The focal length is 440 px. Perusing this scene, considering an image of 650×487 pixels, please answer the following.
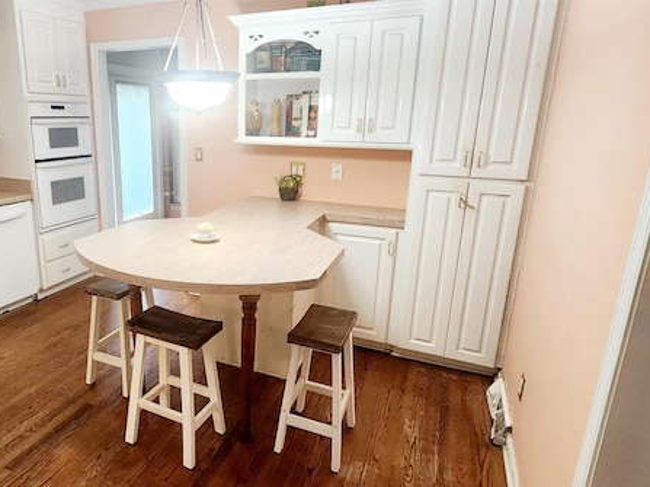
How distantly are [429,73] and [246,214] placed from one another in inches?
52.5

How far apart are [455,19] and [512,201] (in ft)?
3.31

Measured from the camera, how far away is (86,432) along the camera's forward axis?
2.02m

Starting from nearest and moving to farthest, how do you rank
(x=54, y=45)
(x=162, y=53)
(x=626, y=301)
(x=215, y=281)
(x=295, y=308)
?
(x=626, y=301), (x=215, y=281), (x=295, y=308), (x=54, y=45), (x=162, y=53)

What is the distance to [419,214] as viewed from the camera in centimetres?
265

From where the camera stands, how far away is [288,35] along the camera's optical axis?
2822 millimetres

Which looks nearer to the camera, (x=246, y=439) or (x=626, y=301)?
(x=626, y=301)

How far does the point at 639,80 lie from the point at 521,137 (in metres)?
1.21

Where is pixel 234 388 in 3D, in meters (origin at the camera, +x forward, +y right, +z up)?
(2.48, -0.52, -0.84)

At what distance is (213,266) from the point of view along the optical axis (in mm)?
1714

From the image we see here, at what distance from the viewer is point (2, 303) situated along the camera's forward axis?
10.1 feet

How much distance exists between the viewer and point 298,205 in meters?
3.08

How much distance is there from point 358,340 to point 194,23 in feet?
8.79

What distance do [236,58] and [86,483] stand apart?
2.85 meters

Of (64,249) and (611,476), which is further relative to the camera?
(64,249)

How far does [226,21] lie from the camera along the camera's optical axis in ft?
10.5

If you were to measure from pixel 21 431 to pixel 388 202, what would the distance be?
2.52 metres

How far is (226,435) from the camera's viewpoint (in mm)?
2088

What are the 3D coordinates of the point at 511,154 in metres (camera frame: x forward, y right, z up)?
(2.45, 0.98, 0.48)

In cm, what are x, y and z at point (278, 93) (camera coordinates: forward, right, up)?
(320, -35, 111)

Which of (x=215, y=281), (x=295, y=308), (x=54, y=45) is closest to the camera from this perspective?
(x=215, y=281)

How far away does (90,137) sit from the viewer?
3714 millimetres

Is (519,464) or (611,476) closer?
(611,476)
